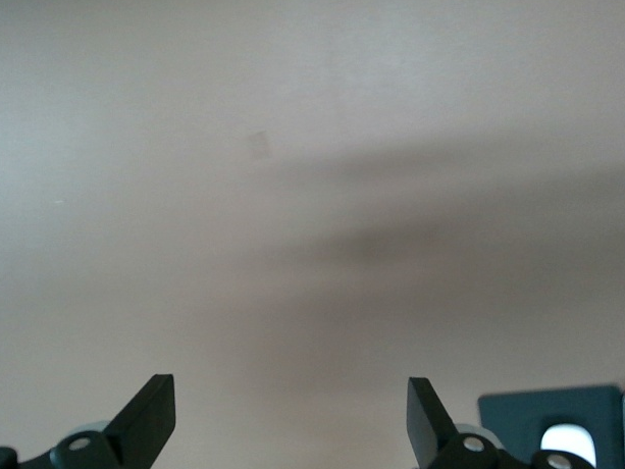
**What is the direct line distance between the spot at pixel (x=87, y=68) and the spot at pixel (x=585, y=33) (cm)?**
51.5 cm

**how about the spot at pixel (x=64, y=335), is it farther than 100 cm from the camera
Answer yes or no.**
no

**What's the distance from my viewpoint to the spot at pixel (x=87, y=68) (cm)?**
44.9 cm

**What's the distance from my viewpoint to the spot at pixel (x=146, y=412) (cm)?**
12.7 cm

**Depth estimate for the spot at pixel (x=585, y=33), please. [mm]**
357 mm

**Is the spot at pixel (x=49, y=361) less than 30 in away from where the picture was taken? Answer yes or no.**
yes

